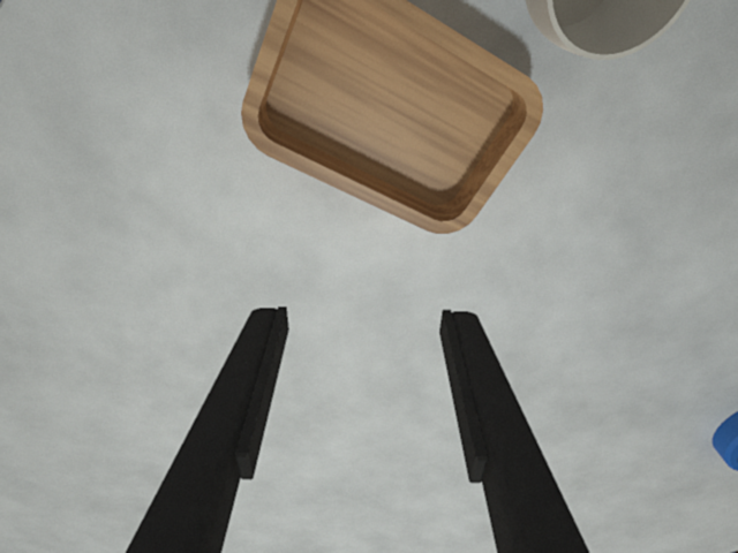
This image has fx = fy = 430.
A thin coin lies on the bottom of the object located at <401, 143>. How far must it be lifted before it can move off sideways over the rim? Roughly 1 inch.
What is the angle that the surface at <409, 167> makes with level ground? Roughly 0 deg.
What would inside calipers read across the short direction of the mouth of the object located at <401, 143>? Roughly 3 inches.
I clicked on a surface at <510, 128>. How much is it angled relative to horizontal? Roughly 90 deg.
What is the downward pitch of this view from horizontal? Roughly 57 deg.
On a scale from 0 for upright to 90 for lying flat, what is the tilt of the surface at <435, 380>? Roughly 90 deg.
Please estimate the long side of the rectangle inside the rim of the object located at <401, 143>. Roughly 5 inches.
